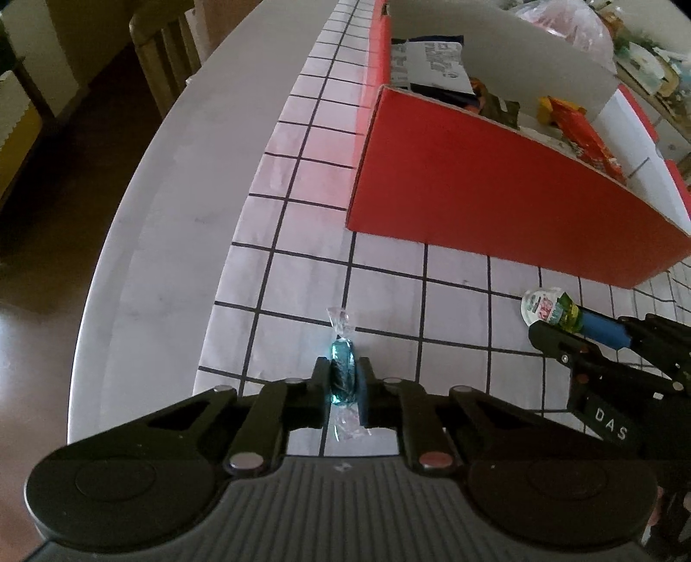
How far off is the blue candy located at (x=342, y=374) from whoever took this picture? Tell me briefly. In camera coordinates, the blue candy located at (x=342, y=374) has a depth of 14.1 cm.
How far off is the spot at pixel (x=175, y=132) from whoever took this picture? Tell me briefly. In camera coordinates, the spot at pixel (x=175, y=132) has a depth of 22.1 cm.
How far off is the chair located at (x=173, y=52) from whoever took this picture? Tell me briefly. In camera coordinates, the chair located at (x=173, y=52) has a depth of 45.2 cm.
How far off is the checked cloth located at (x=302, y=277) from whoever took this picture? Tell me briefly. In camera coordinates, the checked cloth located at (x=302, y=277) has a depth of 18.7 cm.
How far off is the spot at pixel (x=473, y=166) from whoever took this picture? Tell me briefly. In camera coordinates, the spot at pixel (x=473, y=166) has a depth of 12.6 cm.
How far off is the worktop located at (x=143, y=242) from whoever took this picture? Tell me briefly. In camera coordinates, the worktop located at (x=143, y=242) has a depth of 18.4 cm.
